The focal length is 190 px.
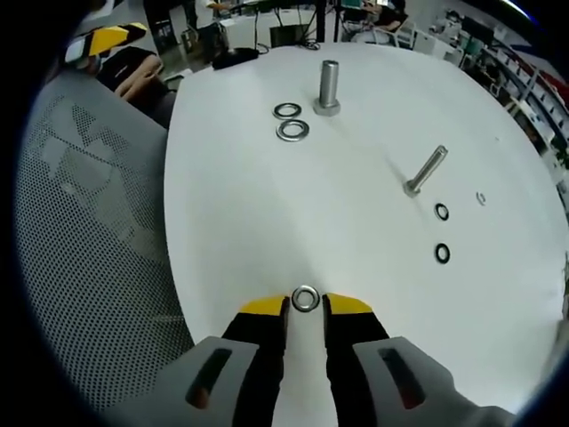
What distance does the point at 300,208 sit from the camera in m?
0.154

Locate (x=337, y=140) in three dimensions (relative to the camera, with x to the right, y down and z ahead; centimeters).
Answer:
(4.2, -7.5, 18.6)

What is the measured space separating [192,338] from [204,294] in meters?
0.043

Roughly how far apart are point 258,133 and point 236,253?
0.132 meters

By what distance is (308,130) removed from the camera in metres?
0.191

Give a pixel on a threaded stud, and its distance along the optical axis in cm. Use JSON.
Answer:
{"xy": [329, 86], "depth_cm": 17.3}

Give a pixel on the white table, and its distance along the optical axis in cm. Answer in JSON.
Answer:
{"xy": [267, 221], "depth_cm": 15.1}

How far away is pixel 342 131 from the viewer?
192 mm

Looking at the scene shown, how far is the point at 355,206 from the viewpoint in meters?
0.153

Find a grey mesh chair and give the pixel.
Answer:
[89, 221]

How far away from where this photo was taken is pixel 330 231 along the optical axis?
14.5cm

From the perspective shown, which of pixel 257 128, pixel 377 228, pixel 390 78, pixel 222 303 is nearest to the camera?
pixel 222 303

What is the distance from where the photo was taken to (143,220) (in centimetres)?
15.5

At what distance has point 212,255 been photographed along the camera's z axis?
140 millimetres

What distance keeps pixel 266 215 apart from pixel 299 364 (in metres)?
0.120

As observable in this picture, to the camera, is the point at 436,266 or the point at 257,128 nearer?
the point at 436,266

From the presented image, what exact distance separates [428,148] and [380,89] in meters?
0.139

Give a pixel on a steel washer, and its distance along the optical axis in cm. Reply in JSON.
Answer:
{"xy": [305, 299], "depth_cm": 12.4}

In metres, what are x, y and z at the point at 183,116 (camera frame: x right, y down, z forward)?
(-0.182, -0.152, 0.231)

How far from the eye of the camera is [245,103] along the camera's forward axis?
8.90 inches

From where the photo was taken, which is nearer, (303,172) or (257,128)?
(303,172)
